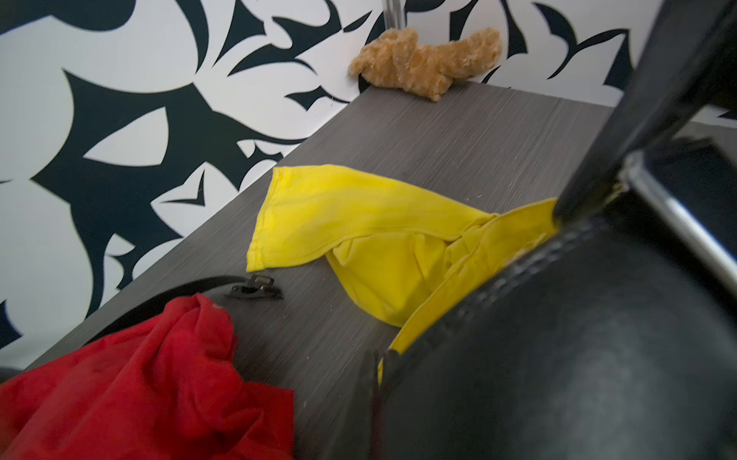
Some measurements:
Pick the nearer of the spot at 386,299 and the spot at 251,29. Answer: The spot at 386,299.
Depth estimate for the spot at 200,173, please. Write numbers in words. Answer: Forty-seven centimetres.
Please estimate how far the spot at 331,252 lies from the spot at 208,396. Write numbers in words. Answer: Nineteen centimetres.
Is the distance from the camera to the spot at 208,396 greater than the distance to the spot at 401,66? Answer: No.
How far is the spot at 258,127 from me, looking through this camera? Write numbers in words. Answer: Fifty-two centimetres.
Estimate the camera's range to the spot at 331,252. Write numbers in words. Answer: Thirty-six centimetres.
